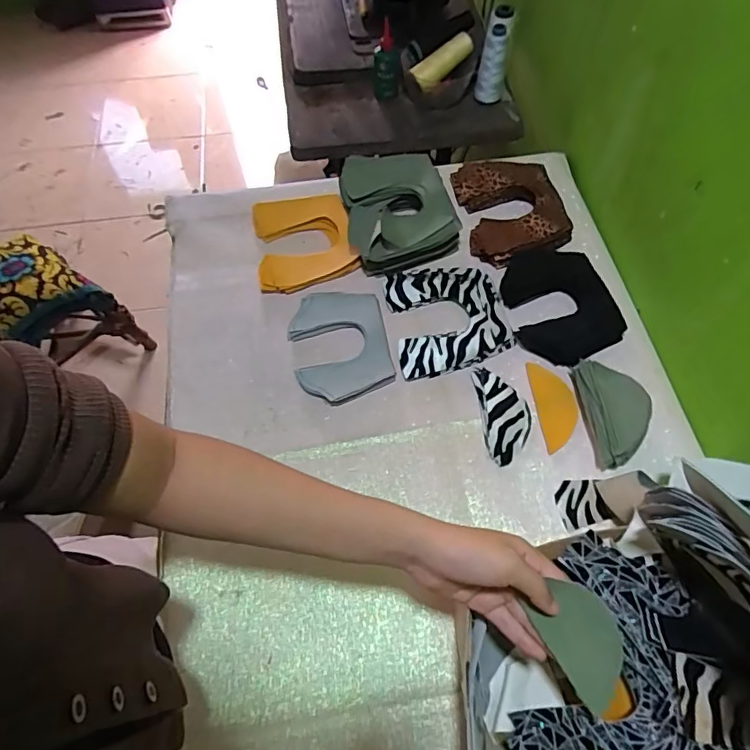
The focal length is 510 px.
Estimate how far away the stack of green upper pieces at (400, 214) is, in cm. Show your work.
Endpoints: (348, 225), (462, 225)
True span: about 15.9 cm
Span in the image = 462 - 348 = 114 px
Distance from the camera = focal length * true span / span in the image = 510 * 15.9 / 114 = 71.1 cm
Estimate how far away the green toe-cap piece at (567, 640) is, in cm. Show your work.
Endpoints: (546, 580), (616, 687)
True span: about 9.0 cm
Span in the image = sqrt((616 - 546)^2 + (687 - 580)^2) = 128 px
Distance from the camera = focal length * true span / span in the image = 510 * 9.0 / 128 = 35.9 cm
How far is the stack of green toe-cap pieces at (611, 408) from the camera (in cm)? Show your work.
Endpoints: (584, 360), (617, 468)
True span: about 12.8 cm
Span in the image = sqrt((617 - 584)^2 + (468 - 360)^2) = 113 px
Distance from the camera = focal length * true span / span in the image = 510 * 12.8 / 113 = 57.8 cm
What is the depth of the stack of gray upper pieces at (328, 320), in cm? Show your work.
Endpoints: (338, 292), (338, 404)
True span: about 13.9 cm
Span in the image = 404 - 292 = 112 px
Distance from the camera = focal length * true span / span in the image = 510 * 13.9 / 112 = 63.3 cm
